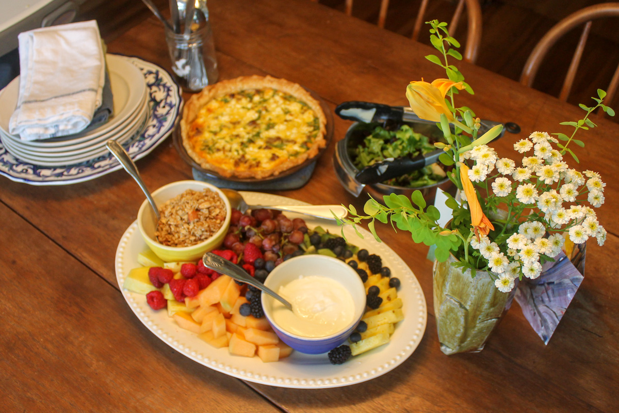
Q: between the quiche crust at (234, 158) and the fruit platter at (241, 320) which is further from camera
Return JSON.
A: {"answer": "quiche crust"}
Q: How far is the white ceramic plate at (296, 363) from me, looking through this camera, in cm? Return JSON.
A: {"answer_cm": 83}
